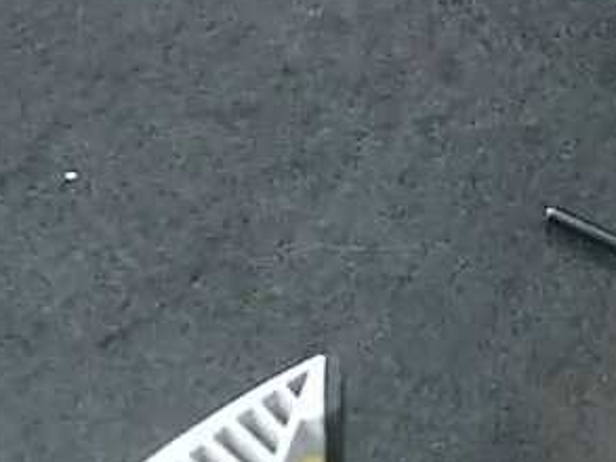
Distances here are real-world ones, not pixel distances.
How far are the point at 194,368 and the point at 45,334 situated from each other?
0.03 m

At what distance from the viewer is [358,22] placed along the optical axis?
21.0 centimetres

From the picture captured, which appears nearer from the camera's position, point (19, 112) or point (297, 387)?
point (297, 387)

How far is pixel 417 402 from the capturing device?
0.593 feet

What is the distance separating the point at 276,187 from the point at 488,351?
0.05 meters

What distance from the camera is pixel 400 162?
0.650 ft

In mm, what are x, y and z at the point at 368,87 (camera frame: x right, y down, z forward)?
(13, -31, 204)

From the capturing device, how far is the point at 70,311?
0.614ft

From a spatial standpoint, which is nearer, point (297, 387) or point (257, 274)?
point (297, 387)

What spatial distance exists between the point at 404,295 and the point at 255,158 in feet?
0.14

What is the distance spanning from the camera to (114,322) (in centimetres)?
18.6

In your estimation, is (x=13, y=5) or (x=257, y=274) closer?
(x=257, y=274)

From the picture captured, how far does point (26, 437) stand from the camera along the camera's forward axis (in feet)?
0.59

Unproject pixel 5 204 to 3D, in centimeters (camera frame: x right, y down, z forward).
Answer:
(-5.9, -0.5, 19.5)

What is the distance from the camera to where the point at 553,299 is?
0.615ft

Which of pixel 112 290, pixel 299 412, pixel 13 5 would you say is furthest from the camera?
pixel 13 5

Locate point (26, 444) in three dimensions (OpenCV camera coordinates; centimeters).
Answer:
(-5.1, 3.9, 17.8)

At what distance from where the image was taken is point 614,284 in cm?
18.9

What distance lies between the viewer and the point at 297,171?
197 mm

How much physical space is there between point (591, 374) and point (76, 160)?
0.365 feet

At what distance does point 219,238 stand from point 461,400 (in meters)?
0.06

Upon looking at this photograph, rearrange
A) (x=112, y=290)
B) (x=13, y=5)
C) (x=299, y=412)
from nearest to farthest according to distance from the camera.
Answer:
(x=299, y=412) < (x=112, y=290) < (x=13, y=5)

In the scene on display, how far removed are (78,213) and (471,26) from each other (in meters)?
0.09
